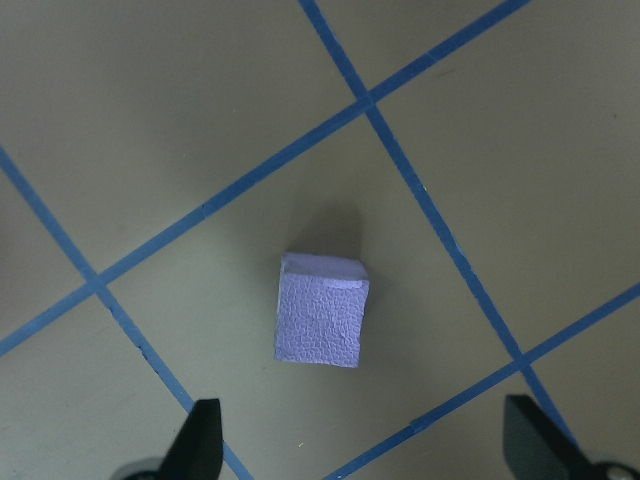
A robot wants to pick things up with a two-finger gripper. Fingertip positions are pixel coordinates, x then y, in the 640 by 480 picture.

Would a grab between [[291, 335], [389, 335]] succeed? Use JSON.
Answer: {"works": false, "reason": "finger_hits_object"}

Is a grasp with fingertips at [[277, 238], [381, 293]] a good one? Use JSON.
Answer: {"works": true}

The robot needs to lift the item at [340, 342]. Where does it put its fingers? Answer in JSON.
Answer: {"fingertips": [[263, 300], [372, 311]]}

